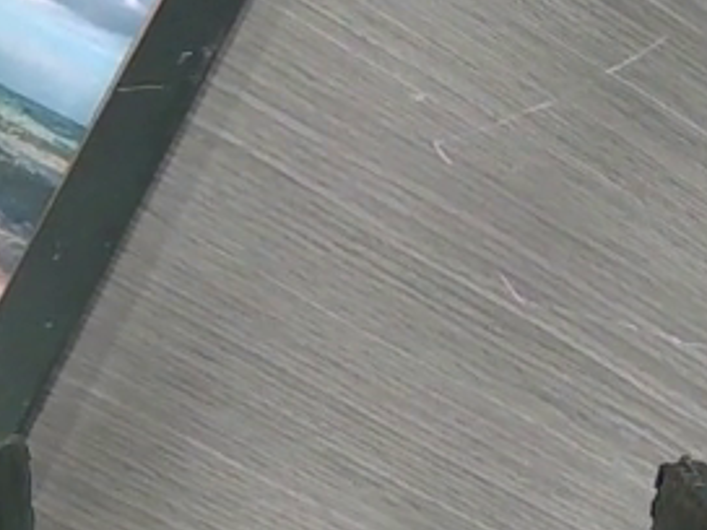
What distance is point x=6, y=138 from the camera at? Maybe 30.8 centimetres.
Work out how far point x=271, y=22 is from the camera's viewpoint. Looks like 34.9 centimetres.
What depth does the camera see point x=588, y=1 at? Roughly 38.2 centimetres.
